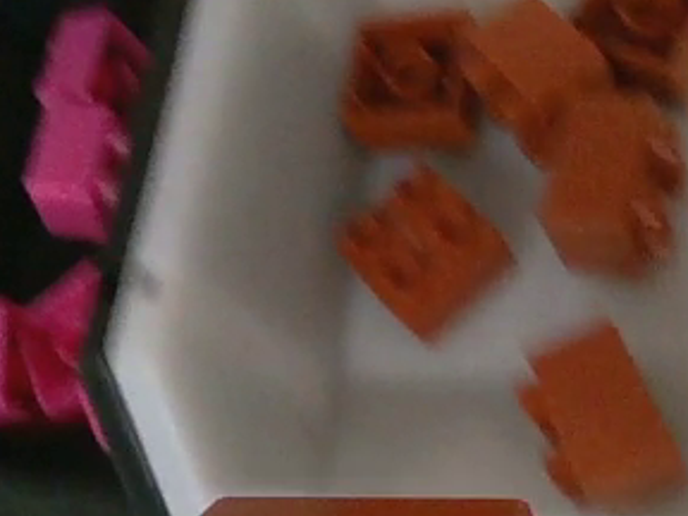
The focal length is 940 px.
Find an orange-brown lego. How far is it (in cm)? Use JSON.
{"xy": [531, 63], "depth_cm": 21.8}
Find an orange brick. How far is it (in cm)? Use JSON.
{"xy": [615, 452], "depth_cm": 17.8}
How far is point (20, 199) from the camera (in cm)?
30.4
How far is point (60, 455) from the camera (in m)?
0.240
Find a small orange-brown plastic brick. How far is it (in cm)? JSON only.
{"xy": [424, 249], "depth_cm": 22.6}
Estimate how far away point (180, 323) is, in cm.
18.4
